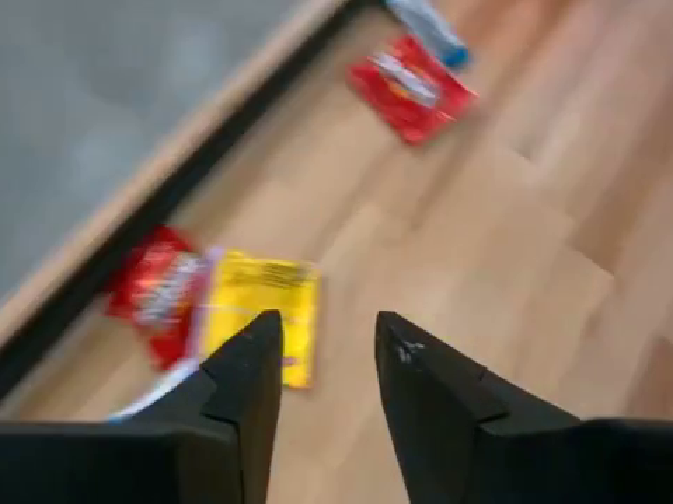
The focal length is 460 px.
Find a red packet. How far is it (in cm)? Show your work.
Position in the image: (403, 81)
Edge pixels: (375, 53), (447, 124)
Apparent size = √((447 - 375)² + (124 - 53)²) = 101 px
True size ≈ 8.2 cm
Distance from the camera = focal length × true size / apparent size = 460 × 8.2 / 101 = 37.3 cm
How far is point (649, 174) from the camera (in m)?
0.362
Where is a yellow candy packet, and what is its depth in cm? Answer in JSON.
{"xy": [255, 286], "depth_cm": 29.2}
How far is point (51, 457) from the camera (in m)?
0.034
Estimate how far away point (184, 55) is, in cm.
137.5
